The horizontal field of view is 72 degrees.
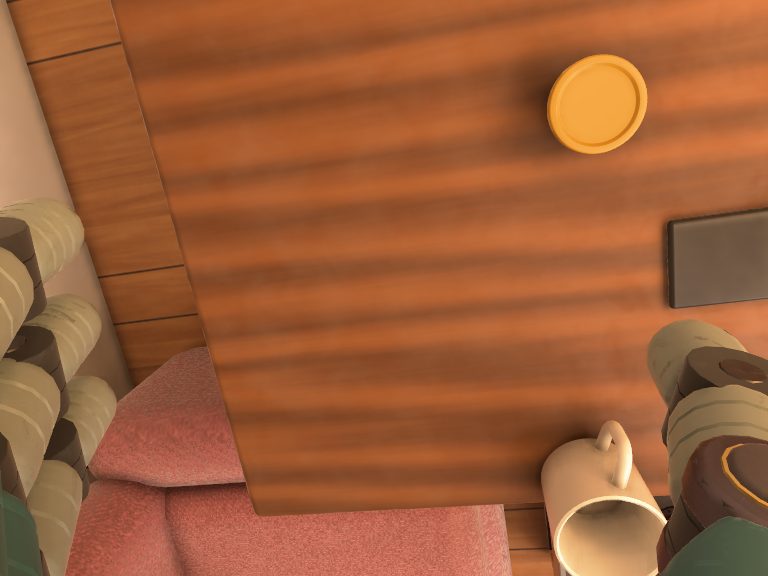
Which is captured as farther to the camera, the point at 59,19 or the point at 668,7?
the point at 59,19

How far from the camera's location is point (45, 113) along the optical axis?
1345 mm

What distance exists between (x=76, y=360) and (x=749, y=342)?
0.488 metres

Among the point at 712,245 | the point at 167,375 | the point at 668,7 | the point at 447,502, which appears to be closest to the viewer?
the point at 668,7

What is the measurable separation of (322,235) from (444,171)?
0.389 feet

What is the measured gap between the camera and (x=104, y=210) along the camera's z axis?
140.3 centimetres

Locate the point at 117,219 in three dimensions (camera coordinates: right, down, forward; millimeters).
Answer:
(-711, -183, 1406)

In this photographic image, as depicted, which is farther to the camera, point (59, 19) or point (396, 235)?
point (59, 19)

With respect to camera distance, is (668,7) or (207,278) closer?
(668,7)

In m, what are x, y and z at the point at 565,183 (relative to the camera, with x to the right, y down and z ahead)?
(0.146, -0.084, 0.423)

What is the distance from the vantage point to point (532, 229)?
1.433 ft

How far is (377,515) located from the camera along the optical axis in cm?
97.5

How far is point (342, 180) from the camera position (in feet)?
1.460

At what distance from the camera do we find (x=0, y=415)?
13.3cm

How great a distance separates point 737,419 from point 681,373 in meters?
0.033

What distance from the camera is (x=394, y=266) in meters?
0.462

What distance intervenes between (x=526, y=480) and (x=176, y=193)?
1.383ft

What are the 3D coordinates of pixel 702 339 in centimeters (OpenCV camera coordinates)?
(11.1, 1.8, 18.3)

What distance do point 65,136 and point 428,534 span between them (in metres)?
1.294

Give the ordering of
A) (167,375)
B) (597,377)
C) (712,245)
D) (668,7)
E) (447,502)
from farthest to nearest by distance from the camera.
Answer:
(167,375) > (447,502) > (597,377) > (712,245) > (668,7)

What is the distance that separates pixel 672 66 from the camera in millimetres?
389

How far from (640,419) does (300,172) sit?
37.3cm

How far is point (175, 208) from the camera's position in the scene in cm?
47.2
